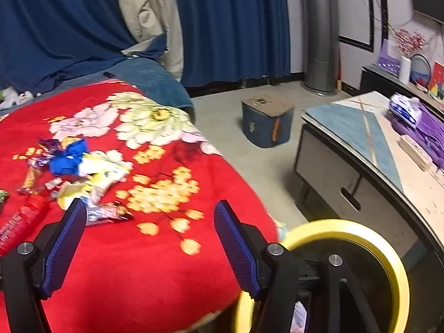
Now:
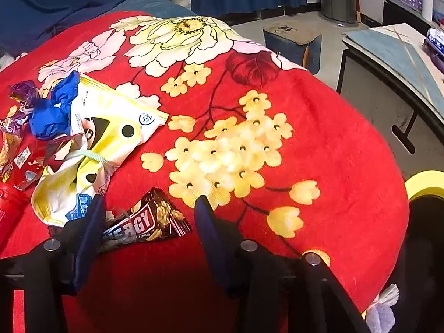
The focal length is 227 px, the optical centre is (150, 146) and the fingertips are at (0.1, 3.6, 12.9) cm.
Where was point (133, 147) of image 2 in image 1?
[111, 181]
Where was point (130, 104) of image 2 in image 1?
[114, 165]
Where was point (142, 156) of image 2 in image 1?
[116, 191]
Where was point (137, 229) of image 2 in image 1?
[108, 214]
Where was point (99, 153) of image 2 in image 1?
[93, 183]
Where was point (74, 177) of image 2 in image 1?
[79, 190]
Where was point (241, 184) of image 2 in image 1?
[164, 207]
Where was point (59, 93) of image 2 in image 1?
[71, 149]
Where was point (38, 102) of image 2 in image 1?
[58, 152]
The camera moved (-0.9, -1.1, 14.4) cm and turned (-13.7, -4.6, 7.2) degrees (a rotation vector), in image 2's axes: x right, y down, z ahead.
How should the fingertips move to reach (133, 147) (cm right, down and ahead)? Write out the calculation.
Match in image 1: (111, 181)
Lens distortion: too large to triangulate
Depth: about 15.4 cm
Right of the camera = (x - centre x) * depth / focal length = (133 - 150) * 15.4 / 227 = -1.2 cm
Down from the camera = (y - centre y) * depth / focal length = (147 - 146) * 15.4 / 227 = 0.1 cm
Offset = (right, down, depth) - fingertips = (-1.2, 0.1, 15.4) - (0.1, 3.6, 12.9) = (-1.3, -3.5, 2.5) cm
Would the fingertips close on that exact spot? no
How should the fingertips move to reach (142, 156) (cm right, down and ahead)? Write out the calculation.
Match in image 1: (116, 191)
Lens distortion: too large to triangulate
Depth: about 15.3 cm
Right of the camera = (x - centre x) * depth / focal length = (142 - 150) * 15.3 / 227 = -0.5 cm
Down from the camera = (y - centre y) * depth / focal length = (156 - 146) * 15.3 / 227 = 0.7 cm
Offset = (right, down, depth) - fingertips = (-0.5, 0.7, 15.3) - (0.1, 3.6, 12.9) = (-0.6, -2.9, 2.4) cm
Would the fingertips close on that exact spot? no
